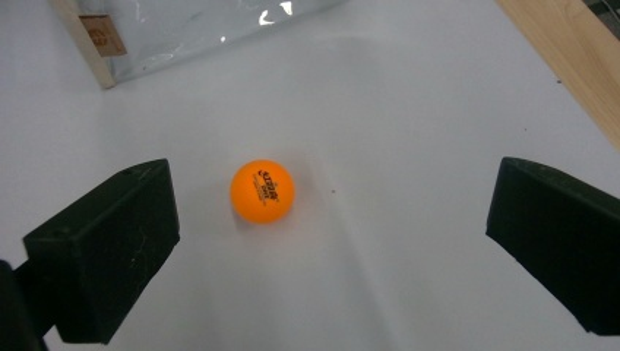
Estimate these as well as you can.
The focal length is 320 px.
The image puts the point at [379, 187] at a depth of 22.2 centimetres.
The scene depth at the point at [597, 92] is 26.7 centimetres.
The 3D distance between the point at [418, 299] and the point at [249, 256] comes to 11.0 centimetres.
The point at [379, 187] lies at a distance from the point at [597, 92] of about 21.5 centimetres.
